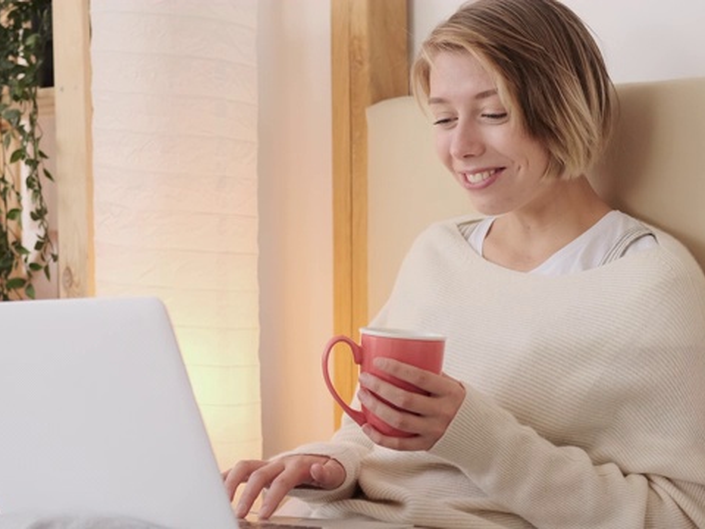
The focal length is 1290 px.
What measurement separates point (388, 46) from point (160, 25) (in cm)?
38

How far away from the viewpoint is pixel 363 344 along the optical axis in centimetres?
129

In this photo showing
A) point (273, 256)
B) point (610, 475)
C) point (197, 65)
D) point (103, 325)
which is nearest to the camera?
point (103, 325)

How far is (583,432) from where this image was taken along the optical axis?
150 centimetres

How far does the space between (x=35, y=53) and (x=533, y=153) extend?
1123 millimetres

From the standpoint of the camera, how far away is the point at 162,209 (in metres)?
1.91

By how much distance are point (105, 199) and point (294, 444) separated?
59 centimetres

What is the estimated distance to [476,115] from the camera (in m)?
1.56

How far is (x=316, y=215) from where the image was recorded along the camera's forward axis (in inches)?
86.7

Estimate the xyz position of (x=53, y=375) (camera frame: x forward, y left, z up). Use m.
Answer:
(1.22, 0.28, -0.11)

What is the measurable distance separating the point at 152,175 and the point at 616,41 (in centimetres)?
70

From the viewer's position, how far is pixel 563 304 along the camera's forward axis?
1.53 m

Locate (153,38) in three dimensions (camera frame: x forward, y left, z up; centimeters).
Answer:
(191, 30, 33)

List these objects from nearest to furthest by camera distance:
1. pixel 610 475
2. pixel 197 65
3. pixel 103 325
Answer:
pixel 103 325 → pixel 610 475 → pixel 197 65

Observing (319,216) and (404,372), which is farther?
(319,216)

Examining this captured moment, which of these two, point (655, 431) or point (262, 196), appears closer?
point (655, 431)

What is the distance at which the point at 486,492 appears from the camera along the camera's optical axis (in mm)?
1442

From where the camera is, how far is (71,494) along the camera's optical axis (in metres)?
1.29

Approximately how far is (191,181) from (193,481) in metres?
0.82

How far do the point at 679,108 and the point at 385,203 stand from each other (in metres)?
0.51

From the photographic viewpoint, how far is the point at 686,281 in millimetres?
1477

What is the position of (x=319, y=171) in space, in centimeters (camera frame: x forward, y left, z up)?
(219, 6, 16)
